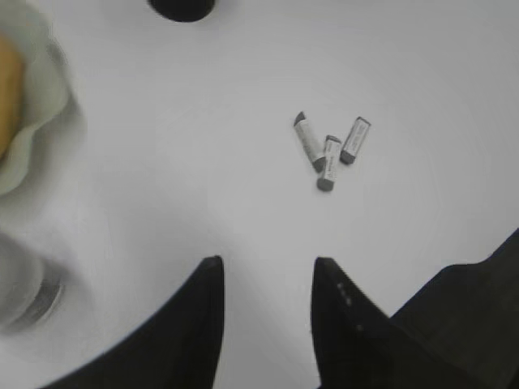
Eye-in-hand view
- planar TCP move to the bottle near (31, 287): left: 13.0 centimeters / down: 6.3 centimeters
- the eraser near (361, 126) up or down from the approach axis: down
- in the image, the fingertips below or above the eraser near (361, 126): below
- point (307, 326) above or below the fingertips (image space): below
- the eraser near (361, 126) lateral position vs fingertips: right: 10.7 centimeters
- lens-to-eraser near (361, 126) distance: 43.9 centimeters
